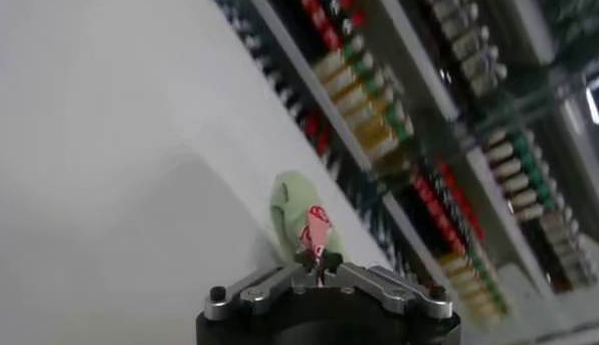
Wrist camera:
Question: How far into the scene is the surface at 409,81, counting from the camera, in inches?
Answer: about 57.4 in

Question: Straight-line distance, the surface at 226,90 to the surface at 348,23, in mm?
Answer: about 899 mm

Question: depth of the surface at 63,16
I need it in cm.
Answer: about 23.5 cm

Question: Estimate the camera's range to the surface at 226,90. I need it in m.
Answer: about 0.392 m

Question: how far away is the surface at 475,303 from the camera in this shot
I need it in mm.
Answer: about 1478 mm

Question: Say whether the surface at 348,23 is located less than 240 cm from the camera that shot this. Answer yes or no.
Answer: yes

